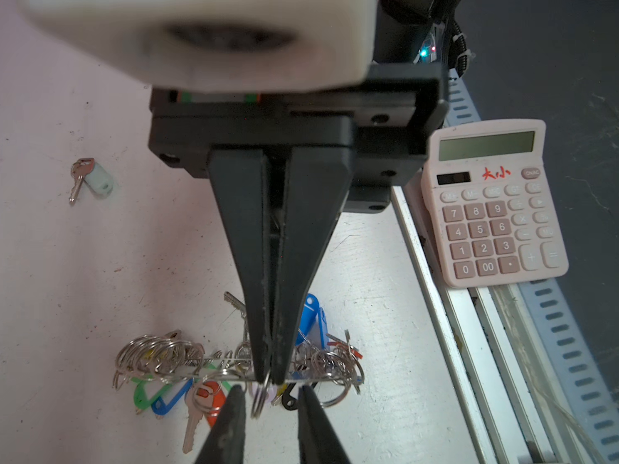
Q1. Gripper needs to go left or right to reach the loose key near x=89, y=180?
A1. left

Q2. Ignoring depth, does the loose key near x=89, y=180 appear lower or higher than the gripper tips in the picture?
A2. higher

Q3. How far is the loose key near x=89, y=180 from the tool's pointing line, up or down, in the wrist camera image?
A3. 0.9 cm up

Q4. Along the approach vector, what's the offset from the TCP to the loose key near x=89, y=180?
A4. about 24.4 cm

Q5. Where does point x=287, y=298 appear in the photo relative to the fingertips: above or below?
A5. above

